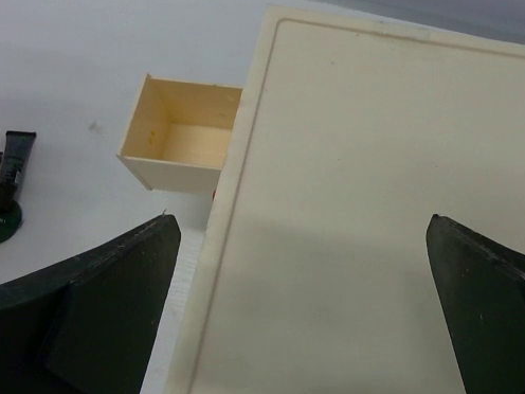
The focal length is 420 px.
Q: On which side should I place a label so it stays clear of the black tube near (18, 141), left or right?
A: Right
Q: Suppose a robot drags the black tube near (18, 141) a little to the right. Relative to the image, is that away from the centre or toward the centre?
A: Toward the centre
